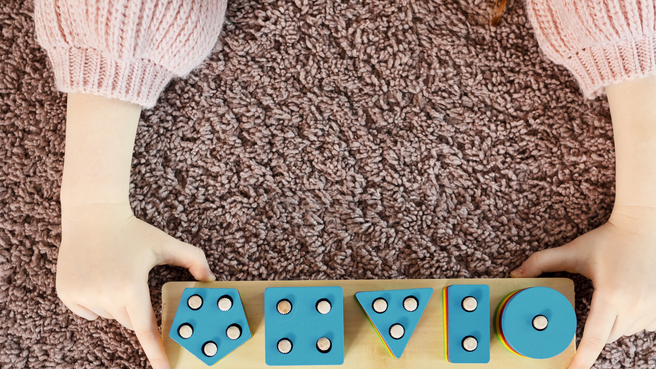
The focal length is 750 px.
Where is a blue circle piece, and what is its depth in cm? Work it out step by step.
Location: (529, 332)
Edges: (501, 318), (574, 327)
Span in pixels = √((574 - 501)² + (327 - 318)²) = 74 px
Actual span ≈ 5.0 cm
Depth = focal length × actual span / span in pixels = 750 × 5.0 / 74 = 50.7 cm
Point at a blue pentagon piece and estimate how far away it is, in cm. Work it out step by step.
Location: (210, 323)
Edges: (175, 317), (251, 333)
Span in pixels = √((251 - 175)² + (333 - 317)²) = 78 px
Actual span ≈ 5.5 cm
Depth = focal length × actual span / span in pixels = 750 × 5.5 / 78 = 52.9 cm
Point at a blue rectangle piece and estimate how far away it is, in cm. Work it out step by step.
Location: (304, 326)
Edges: (265, 289), (342, 362)
Span in pixels = √((342 - 265)² + (362 - 289)²) = 106 px
Actual span ≈ 7.3 cm
Depth = focal length × actual span / span in pixels = 750 × 7.3 / 106 = 51.7 cm
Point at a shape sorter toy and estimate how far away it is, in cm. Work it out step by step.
Location: (362, 329)
Edges: (162, 332), (573, 329)
Span in pixels = √((573 - 162)² + (332 - 329)²) = 411 px
Actual span ≈ 29.8 cm
Depth = focal length × actual span / span in pixels = 750 × 29.8 / 411 = 54.4 cm
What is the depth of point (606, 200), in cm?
56.9
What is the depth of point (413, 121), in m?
0.575
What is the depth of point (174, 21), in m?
0.520
